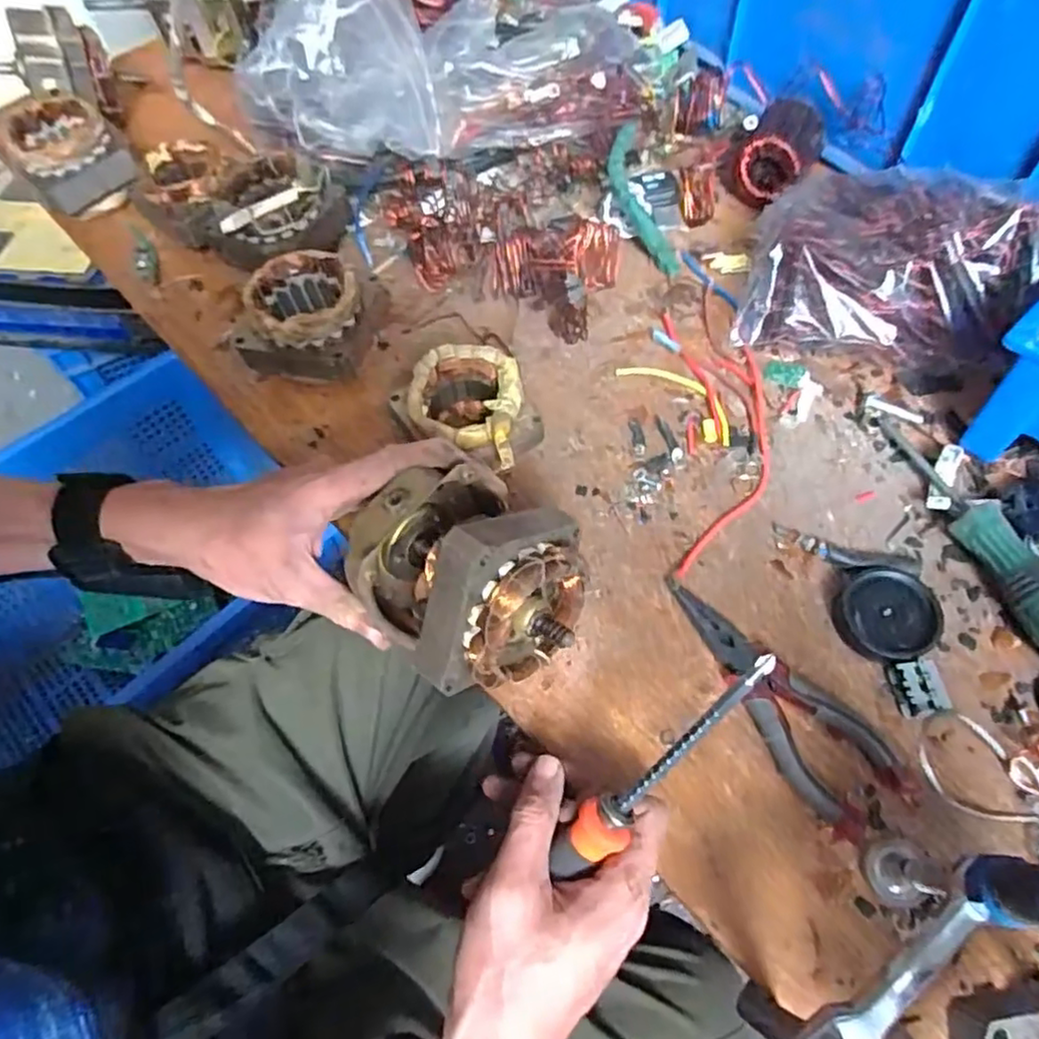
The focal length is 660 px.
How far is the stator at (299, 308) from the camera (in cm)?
44.7
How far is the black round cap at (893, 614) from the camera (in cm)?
36.7
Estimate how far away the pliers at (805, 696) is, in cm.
34.8
